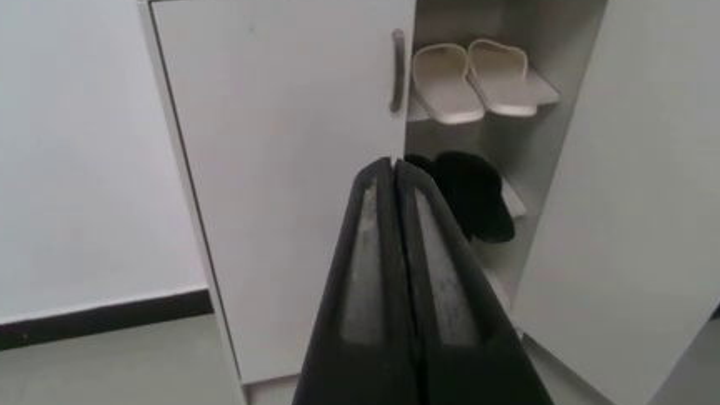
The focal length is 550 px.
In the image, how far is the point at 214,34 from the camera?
47.0 cm

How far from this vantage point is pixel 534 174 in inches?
32.12

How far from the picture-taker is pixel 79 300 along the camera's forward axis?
99.6cm

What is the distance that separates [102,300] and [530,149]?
805 millimetres

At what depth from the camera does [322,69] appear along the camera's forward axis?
52.3cm

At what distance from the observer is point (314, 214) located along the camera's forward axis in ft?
2.107

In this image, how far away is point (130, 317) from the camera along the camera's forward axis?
1.044 meters

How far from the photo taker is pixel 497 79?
714 mm

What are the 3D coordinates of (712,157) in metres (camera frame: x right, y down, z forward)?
(0.365, -0.047, 0.572)

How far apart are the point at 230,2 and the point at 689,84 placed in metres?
0.456

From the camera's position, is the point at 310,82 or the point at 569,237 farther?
the point at 569,237

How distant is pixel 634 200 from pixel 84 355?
97.0cm

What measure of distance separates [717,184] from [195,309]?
888 mm

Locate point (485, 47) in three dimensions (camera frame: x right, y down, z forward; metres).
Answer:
(0.167, -0.207, 0.733)

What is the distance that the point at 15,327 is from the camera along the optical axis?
98.8 cm

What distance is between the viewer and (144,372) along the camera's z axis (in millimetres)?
1004

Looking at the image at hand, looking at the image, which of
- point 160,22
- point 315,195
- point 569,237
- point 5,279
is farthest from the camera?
point 5,279

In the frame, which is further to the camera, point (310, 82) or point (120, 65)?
point (120, 65)

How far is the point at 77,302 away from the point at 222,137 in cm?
65.1

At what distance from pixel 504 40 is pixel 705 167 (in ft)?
1.226

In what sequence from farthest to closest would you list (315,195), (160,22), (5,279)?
(5,279)
(315,195)
(160,22)

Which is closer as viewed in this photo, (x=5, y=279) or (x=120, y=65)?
(x=120, y=65)

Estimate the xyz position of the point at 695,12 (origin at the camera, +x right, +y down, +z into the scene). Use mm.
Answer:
(320, -181, 524)
